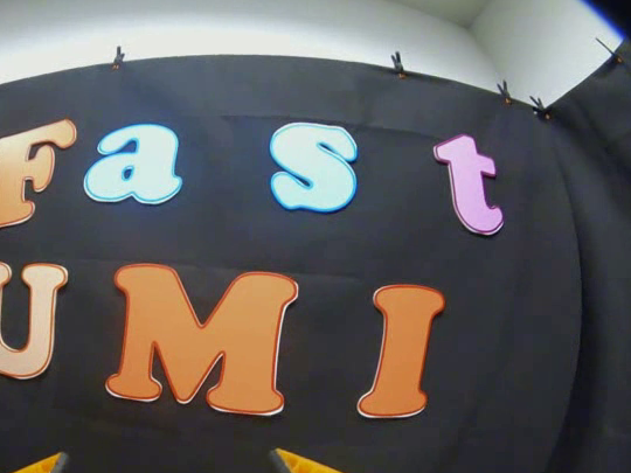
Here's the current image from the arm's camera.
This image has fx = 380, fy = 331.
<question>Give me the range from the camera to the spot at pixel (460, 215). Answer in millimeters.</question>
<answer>867 millimeters, roughly.</answer>
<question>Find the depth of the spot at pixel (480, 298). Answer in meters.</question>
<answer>Close to 0.811 meters.</answer>
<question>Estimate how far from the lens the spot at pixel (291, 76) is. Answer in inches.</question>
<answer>Depth: 36.3 inches.</answer>
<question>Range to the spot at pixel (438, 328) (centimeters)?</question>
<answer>It's roughly 77.1 centimeters from the lens.</answer>
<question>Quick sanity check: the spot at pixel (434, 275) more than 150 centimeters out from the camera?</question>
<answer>no</answer>
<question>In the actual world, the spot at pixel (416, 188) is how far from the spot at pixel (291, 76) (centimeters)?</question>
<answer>Straight line: 43.5 centimeters.</answer>
